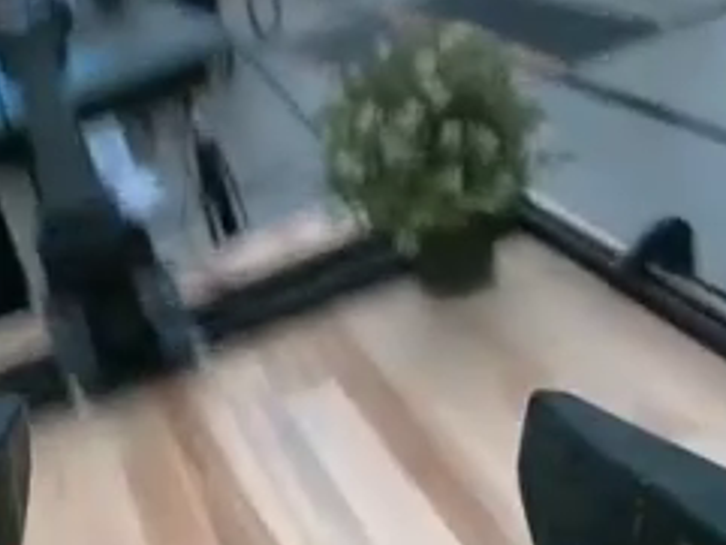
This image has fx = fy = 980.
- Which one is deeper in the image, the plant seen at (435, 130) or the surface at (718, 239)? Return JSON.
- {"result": "surface at (718, 239)"}
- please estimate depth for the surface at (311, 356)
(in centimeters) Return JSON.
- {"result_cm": 78.9}
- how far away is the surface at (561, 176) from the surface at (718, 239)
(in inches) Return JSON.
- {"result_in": 20.4}
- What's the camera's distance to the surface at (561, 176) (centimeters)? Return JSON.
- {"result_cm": 278.6}
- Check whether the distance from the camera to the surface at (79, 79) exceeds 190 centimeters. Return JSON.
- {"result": false}
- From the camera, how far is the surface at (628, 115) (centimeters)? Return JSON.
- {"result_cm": 304.3}
